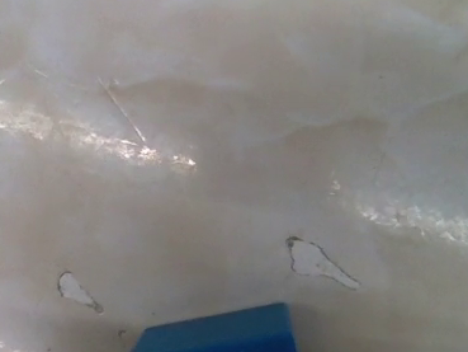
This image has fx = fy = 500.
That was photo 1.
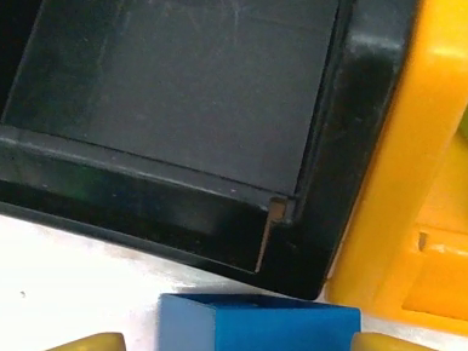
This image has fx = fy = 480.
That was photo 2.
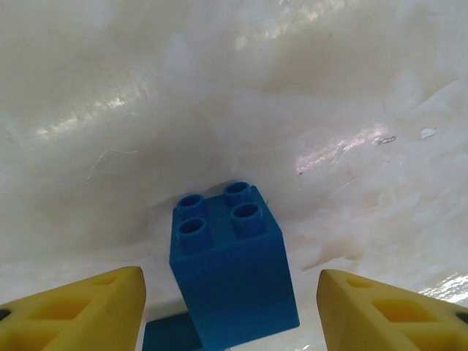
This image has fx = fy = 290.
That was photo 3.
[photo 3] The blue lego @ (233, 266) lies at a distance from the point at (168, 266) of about 4.5cm.
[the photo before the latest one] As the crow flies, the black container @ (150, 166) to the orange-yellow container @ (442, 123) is 6.0cm.
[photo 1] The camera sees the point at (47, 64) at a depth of 10.6cm.
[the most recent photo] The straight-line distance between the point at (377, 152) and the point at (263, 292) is 6.8cm.
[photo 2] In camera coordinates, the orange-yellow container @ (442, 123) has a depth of 7.4cm.
